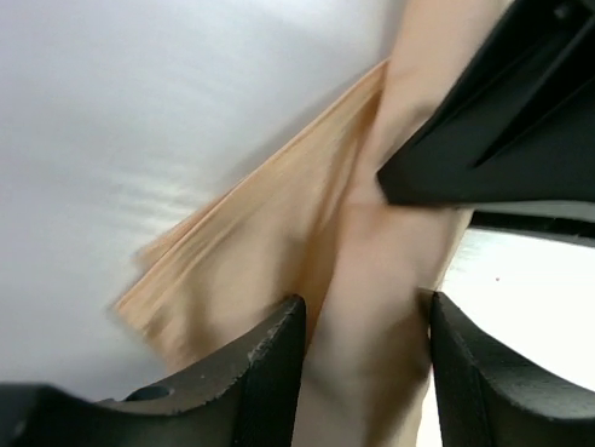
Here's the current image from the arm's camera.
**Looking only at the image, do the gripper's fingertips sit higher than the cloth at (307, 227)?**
No

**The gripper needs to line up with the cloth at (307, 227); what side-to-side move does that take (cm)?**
Left 2 cm

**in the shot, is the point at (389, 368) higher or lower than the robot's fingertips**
Lower

